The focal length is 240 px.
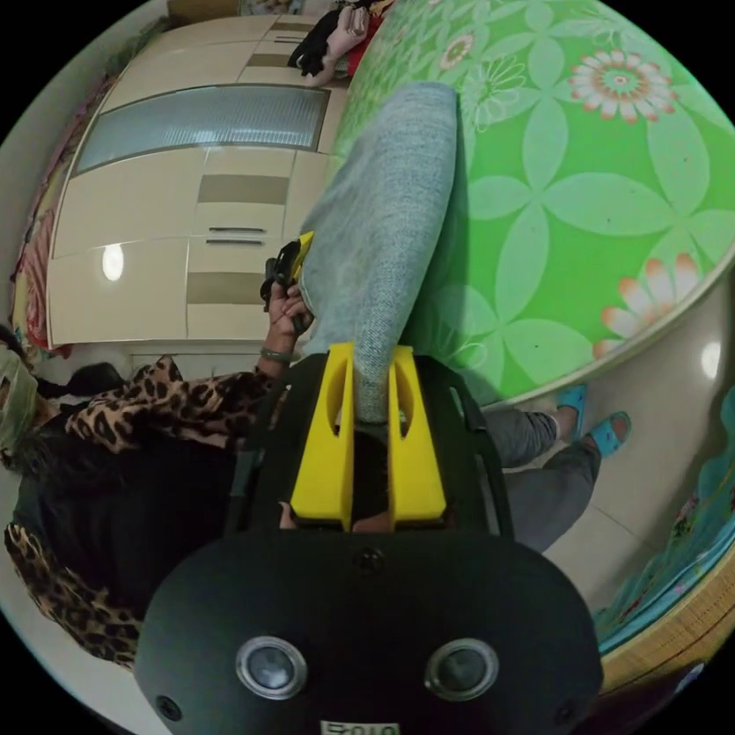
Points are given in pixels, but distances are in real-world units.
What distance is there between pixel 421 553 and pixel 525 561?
0.03 m

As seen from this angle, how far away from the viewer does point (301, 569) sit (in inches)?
1.58

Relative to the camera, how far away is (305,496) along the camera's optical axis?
0.198ft

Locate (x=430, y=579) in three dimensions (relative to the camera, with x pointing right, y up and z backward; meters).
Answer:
(0.013, -0.044, -0.038)

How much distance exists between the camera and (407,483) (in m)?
0.06

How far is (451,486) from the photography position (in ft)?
0.20

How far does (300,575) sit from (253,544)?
1.3 centimetres

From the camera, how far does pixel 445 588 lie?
0.119 feet

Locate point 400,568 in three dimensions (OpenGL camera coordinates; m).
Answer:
(0.007, -0.042, -0.041)

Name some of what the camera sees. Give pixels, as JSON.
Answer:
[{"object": "green flowered table", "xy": [567, 212]}, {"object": "blue jeans", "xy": [384, 230]}]

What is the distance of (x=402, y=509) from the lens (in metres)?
0.06

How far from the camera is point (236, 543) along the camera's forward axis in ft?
0.14

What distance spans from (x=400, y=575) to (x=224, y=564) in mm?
40

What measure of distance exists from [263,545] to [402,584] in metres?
0.03

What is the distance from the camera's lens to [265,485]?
6.3 centimetres
